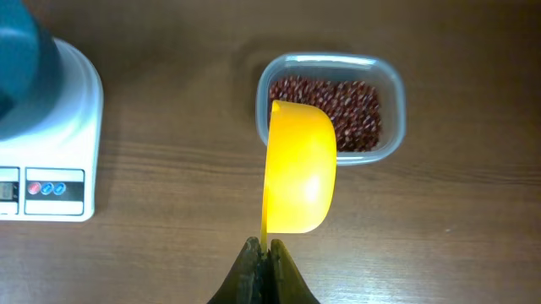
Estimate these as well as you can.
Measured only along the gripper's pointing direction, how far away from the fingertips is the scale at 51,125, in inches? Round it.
9 in
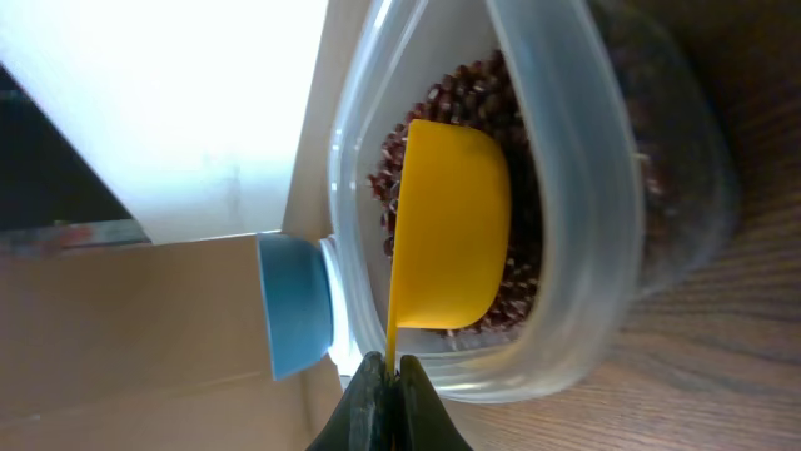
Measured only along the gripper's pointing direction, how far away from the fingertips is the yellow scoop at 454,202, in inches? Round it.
1 in
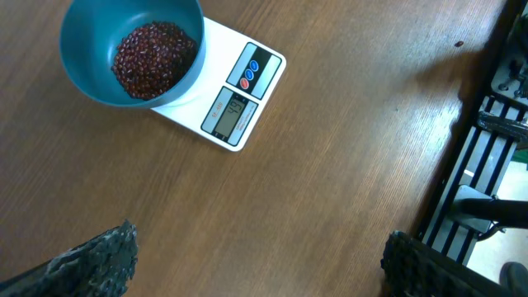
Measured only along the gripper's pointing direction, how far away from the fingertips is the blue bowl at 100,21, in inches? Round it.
12 in
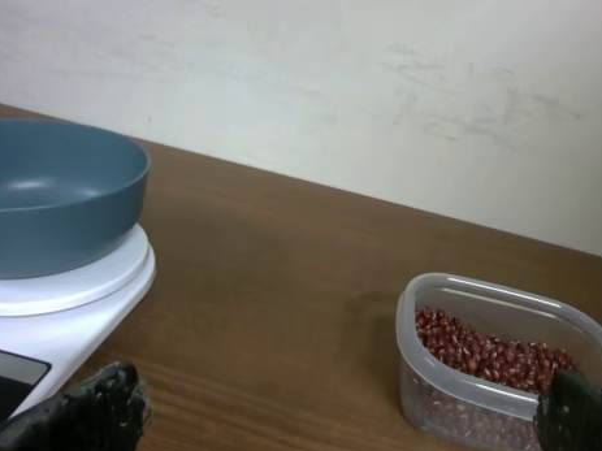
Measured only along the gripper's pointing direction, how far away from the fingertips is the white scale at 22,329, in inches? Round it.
6 in
